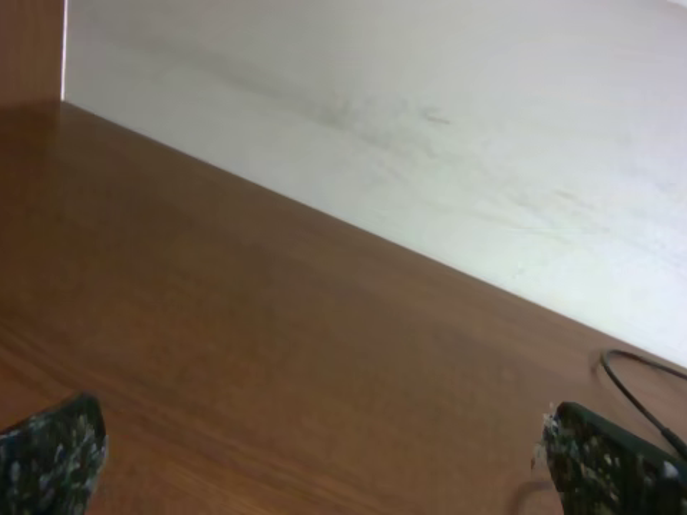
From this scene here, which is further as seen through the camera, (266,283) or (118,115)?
(118,115)

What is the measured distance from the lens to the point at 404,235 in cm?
63.4

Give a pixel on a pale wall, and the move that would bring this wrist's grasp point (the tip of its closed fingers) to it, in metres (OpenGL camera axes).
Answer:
[451,129], offset (0.134, 0.191, -0.475)

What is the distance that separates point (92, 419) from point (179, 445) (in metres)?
0.210

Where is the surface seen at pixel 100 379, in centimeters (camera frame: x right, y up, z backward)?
(-15.7, -7.9, -29.6)

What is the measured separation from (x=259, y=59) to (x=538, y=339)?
48.6cm

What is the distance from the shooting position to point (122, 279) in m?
0.386

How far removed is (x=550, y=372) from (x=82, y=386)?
1.408 feet

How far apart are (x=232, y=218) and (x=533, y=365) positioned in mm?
370

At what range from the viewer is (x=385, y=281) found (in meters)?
0.537

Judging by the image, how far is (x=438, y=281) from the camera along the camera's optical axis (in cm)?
58.3

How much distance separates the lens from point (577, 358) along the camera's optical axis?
0.532m

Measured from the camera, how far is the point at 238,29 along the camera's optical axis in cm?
58.6

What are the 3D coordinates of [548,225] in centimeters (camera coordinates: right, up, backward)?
(25.7, 4.0, -58.5)

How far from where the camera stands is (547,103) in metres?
0.535

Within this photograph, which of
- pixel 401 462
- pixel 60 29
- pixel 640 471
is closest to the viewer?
pixel 640 471

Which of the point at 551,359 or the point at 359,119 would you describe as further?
the point at 359,119

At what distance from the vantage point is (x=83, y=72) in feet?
2.162
